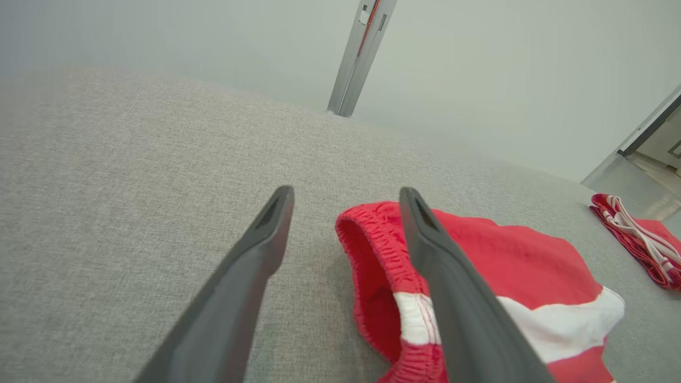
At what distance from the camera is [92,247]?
15.6 centimetres

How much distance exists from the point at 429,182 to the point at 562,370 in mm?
214

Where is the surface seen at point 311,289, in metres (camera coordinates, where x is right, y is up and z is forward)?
(-0.019, -0.066, 0.182)

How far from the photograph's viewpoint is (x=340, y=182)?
0.892 feet

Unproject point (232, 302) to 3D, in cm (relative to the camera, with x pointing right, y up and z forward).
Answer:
(-2.6, -2.6, 6.3)

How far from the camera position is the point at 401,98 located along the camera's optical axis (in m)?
0.718

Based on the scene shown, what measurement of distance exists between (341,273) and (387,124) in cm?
63.9

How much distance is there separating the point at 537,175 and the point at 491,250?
1.388ft

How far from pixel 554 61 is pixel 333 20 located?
1.973 feet

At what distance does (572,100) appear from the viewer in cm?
76.1

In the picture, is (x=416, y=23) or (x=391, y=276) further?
(x=416, y=23)

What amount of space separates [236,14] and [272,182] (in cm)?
52.6

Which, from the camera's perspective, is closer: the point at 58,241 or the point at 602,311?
the point at 58,241

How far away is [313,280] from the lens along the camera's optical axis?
18.7cm

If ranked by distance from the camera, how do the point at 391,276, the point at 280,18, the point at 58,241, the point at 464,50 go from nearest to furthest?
the point at 391,276 → the point at 58,241 → the point at 280,18 → the point at 464,50

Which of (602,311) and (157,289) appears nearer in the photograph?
(157,289)

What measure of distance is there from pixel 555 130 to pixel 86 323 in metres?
1.107

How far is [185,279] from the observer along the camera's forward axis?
16.2cm

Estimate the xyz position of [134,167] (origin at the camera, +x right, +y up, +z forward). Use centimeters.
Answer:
(-16.6, 1.9, 20.8)

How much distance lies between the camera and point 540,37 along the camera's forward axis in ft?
2.090

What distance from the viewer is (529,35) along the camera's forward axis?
633mm

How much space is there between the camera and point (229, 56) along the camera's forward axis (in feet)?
2.027

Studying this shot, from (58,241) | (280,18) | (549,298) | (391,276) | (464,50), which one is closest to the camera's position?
(391,276)
